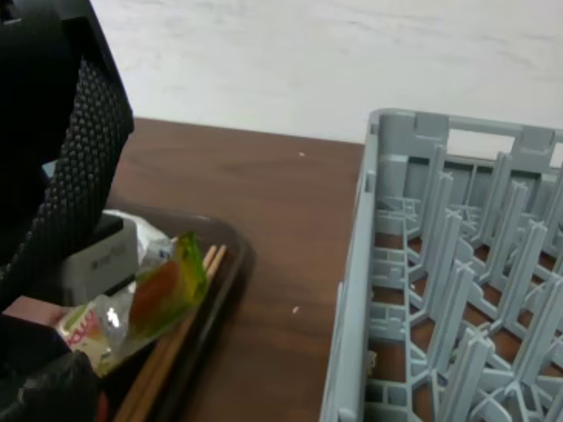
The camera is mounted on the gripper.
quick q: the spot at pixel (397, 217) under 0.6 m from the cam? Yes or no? yes
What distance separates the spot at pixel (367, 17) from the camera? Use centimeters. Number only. 53.9
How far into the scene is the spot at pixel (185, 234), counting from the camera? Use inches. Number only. 12.5
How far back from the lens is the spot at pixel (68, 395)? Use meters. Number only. 0.079
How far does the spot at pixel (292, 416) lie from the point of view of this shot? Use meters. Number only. 0.283
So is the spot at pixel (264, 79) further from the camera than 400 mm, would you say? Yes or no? yes
